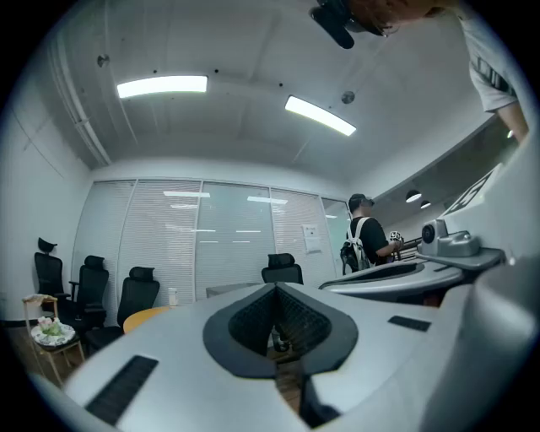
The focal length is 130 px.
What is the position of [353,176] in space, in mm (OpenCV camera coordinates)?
(2061, -1026, 2827)

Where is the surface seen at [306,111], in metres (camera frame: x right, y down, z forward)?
(0.449, -1.363, 1.333)

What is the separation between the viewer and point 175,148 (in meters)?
1.765

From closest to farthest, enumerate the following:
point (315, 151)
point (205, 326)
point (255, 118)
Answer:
point (205, 326)
point (255, 118)
point (315, 151)

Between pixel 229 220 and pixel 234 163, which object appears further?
pixel 234 163

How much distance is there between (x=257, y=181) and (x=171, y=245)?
158.3cm

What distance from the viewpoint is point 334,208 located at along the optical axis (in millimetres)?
2600

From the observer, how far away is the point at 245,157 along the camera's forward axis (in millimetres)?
2212

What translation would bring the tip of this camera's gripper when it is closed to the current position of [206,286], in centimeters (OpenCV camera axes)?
(-77.3, 75.9, 116.9)

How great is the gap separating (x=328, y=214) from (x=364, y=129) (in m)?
2.016

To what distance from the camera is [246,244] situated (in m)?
1.646

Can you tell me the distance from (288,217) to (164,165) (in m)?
2.200

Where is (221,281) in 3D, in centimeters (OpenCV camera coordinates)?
(-60.1, 76.9, 136.3)

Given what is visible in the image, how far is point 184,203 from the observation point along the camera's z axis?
5.034ft

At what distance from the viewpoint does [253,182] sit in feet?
6.734

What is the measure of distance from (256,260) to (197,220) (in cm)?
93.3

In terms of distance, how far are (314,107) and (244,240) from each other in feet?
6.452

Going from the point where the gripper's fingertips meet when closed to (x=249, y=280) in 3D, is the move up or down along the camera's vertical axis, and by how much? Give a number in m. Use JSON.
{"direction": "down", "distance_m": 0.742}

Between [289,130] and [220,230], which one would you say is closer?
[220,230]

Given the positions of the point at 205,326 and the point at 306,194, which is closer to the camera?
the point at 205,326

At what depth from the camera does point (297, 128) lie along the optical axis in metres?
2.275

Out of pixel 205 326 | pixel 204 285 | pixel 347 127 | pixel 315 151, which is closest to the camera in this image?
pixel 205 326

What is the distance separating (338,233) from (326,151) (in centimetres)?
197.1

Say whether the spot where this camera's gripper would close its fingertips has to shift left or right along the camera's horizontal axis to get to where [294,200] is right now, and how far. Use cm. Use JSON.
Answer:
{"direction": "right", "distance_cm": 38.5}

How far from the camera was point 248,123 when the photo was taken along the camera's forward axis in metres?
2.111

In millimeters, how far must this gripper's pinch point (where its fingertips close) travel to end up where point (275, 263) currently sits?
1310

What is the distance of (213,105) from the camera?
5.555 ft
